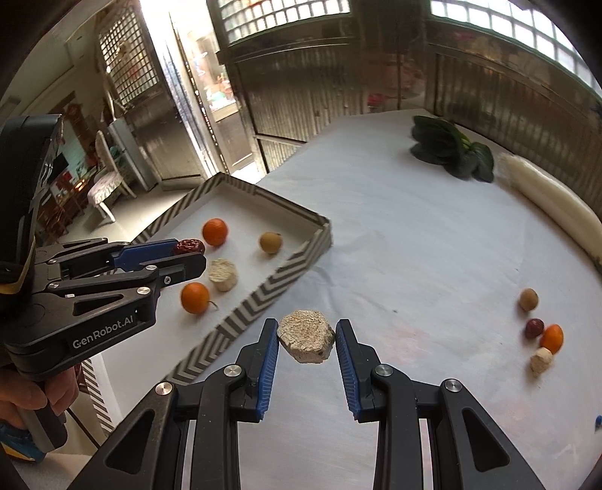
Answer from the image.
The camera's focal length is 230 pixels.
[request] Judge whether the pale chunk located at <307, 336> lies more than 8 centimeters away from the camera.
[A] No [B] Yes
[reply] B
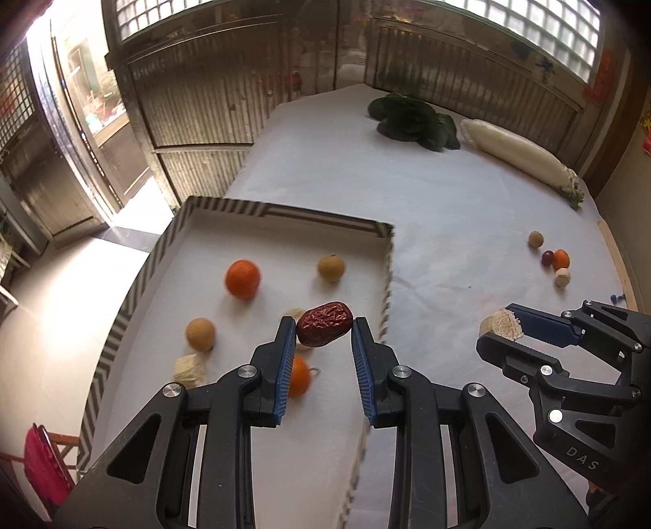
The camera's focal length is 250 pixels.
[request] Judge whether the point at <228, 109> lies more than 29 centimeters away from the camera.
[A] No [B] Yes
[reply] B
